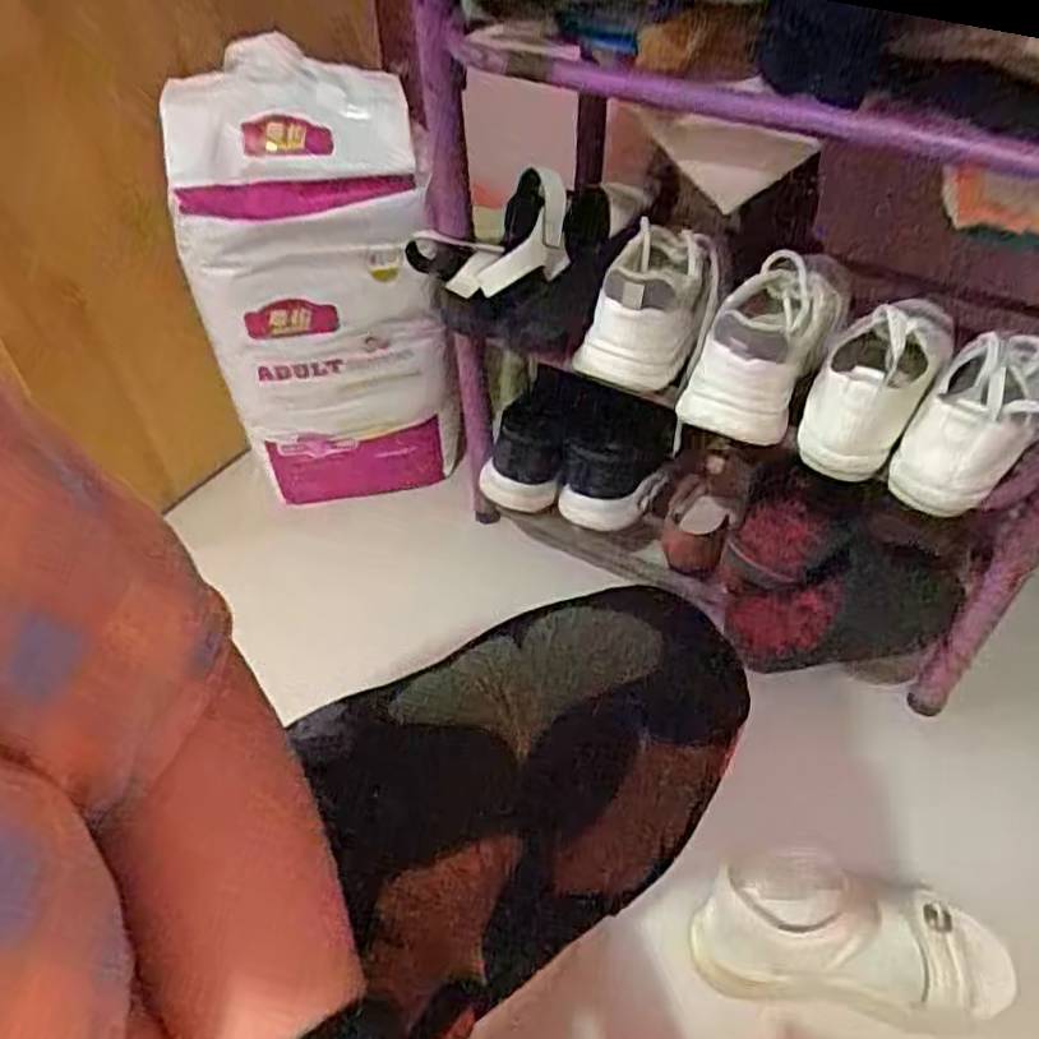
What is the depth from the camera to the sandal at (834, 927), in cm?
68.9
